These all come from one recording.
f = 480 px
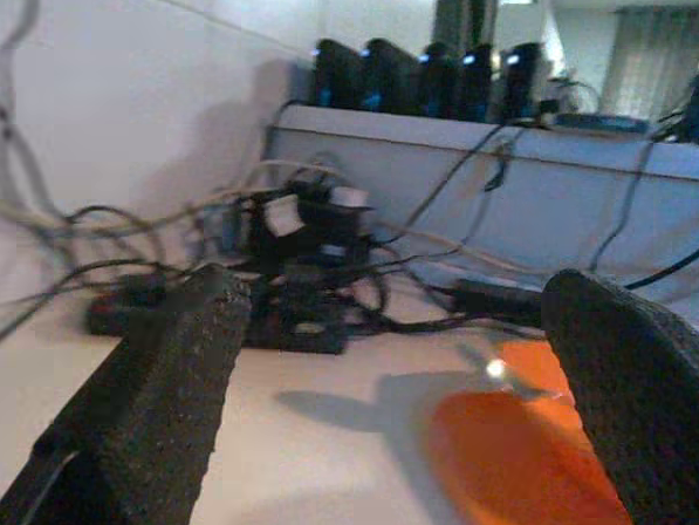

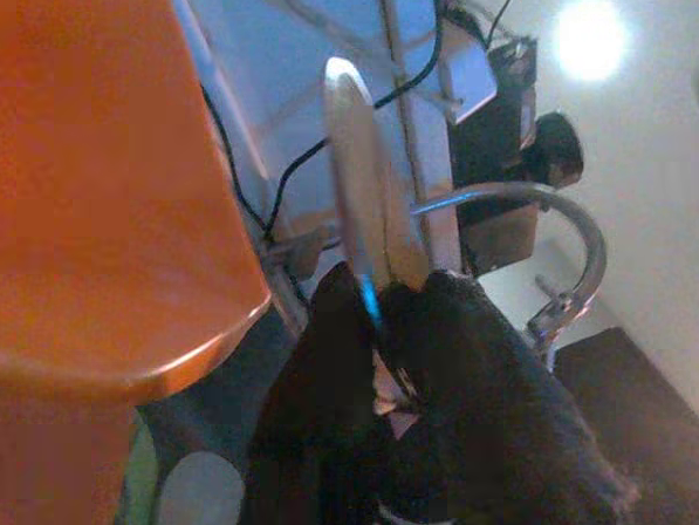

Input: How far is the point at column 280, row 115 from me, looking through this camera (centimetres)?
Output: 45.6 cm
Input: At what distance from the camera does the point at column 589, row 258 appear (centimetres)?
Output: 42.3 cm
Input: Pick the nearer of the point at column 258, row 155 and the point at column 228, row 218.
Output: the point at column 228, row 218
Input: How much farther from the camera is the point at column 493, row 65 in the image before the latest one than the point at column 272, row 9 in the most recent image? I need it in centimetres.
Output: 25.5 cm
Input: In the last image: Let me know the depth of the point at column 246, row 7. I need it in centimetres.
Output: 38.5 cm
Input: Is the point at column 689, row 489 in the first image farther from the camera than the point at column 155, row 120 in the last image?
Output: no
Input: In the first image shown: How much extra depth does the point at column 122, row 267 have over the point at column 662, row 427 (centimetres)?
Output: 47.9 cm
